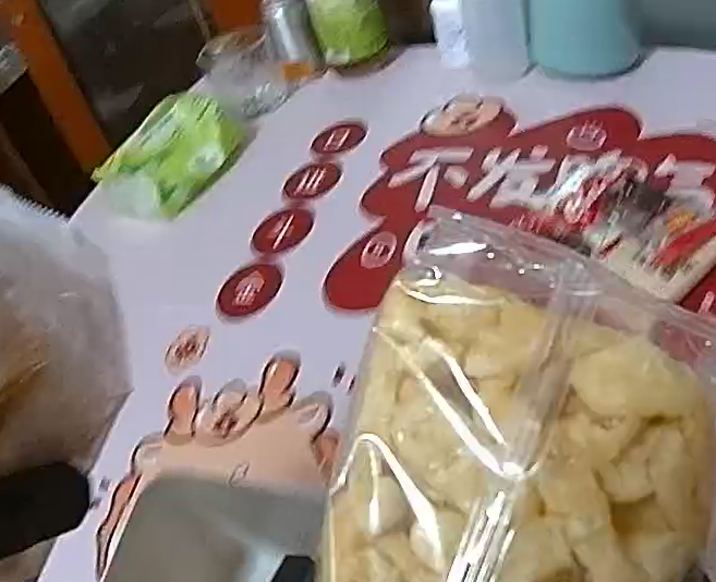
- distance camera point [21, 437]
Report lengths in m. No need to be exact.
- Looks like 0.14 m.
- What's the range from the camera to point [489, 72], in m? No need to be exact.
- Its depth is about 0.66 m.
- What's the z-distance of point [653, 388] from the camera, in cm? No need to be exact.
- Its depth is about 9 cm.
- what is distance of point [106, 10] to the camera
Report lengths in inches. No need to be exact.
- 37 in.
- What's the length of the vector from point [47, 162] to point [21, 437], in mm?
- roughly 1440 mm
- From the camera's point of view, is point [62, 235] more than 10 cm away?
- Yes
